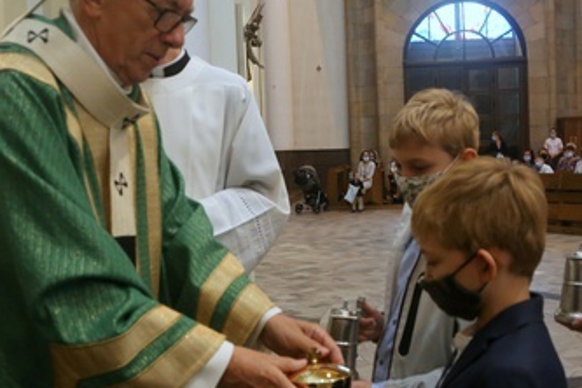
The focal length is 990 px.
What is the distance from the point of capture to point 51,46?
2064mm

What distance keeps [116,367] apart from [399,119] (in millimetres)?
1126

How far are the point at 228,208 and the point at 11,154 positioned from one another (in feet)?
4.31

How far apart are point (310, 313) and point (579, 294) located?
5734 mm

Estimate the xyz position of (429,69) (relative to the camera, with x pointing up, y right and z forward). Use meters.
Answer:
(2.77, 3.06, 22.10)

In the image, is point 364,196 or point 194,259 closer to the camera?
point 194,259

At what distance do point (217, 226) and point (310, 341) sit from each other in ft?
3.35

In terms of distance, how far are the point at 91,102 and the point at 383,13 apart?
2036 cm

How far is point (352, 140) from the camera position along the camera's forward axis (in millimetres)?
22582

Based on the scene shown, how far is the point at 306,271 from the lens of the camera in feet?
36.6

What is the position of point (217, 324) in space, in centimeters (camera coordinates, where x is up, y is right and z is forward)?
(-29, -16, 218)

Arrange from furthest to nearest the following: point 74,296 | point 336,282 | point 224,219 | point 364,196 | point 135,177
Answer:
1. point 364,196
2. point 336,282
3. point 224,219
4. point 135,177
5. point 74,296

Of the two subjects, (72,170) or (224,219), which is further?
(224,219)

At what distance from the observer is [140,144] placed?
2224 millimetres

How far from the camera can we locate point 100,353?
1.73 m

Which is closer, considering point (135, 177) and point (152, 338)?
point (152, 338)

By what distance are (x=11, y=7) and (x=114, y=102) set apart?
6.59 m

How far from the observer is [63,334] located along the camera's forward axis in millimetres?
1726

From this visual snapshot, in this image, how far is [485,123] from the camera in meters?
22.2

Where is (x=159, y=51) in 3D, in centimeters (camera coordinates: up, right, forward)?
(31, -28, 214)

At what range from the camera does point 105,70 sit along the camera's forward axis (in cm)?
207

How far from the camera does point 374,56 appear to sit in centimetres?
2206

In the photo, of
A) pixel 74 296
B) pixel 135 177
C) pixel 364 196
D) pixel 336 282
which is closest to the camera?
pixel 74 296
